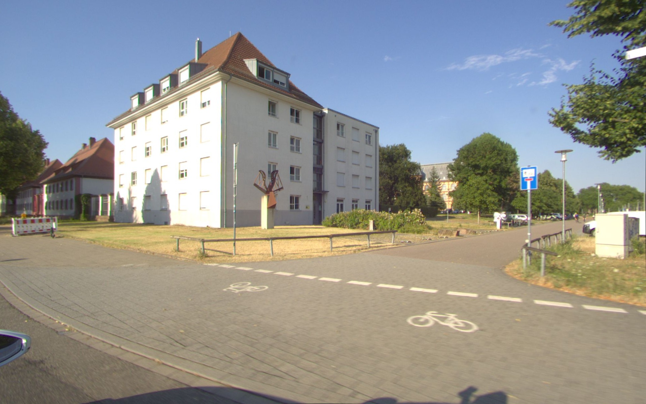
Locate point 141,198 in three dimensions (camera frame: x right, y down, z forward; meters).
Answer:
(-19.57, -1.05, 35.61)

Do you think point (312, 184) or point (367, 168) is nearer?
point (312, 184)

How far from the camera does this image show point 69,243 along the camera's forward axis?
16055 mm

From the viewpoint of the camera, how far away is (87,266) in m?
9.41

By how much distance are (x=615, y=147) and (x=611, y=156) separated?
0.87ft

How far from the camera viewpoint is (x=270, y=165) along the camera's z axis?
3101 centimetres

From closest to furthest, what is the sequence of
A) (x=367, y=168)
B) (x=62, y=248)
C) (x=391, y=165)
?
1. (x=62, y=248)
2. (x=367, y=168)
3. (x=391, y=165)

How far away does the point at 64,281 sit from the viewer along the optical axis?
748cm

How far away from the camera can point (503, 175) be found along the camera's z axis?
70.3 meters

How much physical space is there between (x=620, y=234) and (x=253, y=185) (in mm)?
23382

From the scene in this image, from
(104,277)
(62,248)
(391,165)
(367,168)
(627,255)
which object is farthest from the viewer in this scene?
(391,165)

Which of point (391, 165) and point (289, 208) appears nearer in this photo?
point (289, 208)

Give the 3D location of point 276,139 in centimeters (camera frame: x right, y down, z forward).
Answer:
(-426, -605, 3019)

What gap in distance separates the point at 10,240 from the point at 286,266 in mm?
17964

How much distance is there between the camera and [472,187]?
3877 centimetres

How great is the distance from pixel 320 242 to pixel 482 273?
886 centimetres

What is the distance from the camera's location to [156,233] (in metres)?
21.2

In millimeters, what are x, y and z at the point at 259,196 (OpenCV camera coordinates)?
(-5470, -992, 28480)

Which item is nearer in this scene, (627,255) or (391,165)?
(627,255)

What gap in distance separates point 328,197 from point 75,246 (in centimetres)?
2398

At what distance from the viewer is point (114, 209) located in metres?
42.2

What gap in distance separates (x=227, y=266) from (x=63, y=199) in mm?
64634

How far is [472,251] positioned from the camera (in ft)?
46.9
